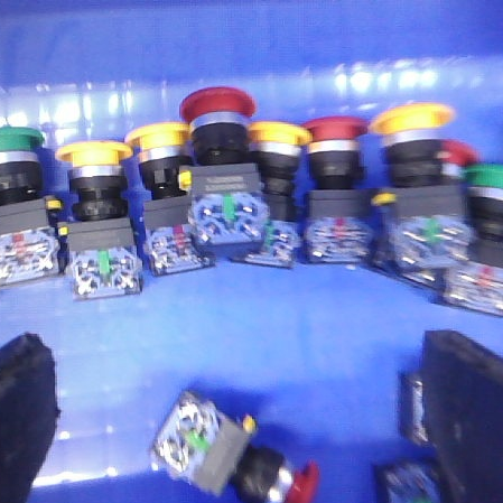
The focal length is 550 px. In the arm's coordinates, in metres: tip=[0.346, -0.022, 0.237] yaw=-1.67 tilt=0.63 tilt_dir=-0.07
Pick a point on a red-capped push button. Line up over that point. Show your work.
Red-capped push button: at (234, 455)
Going straight down, the gripper lands at: (228, 401)
Offset right in the image: about 0.003 m
Offset up in the image: about -0.024 m
Image right, in the arm's axes = (cos(yaw), sin(yaw)) = (cos(-1.67), sin(-1.67)) = (-0.099, -0.995)
Image up, in the arm's axes = (-sin(yaw), cos(yaw)) = (0.995, -0.099)
Move = offset right * image right + offset up * image up = 0.003 * (-0.099, -0.995) + (-0.024) * (0.995, -0.099) = (-0.024, -0.001) m
New position = tip + move = (0.346, -0.022) + (-0.024, -0.001) = (0.322, -0.023) m
Distance to move = sqrt((-0.024)^2 + (-0.001)^2) = 0.024 m
Lined up before moving (within 0.02 m)? 0.024 >= 0.02, so no
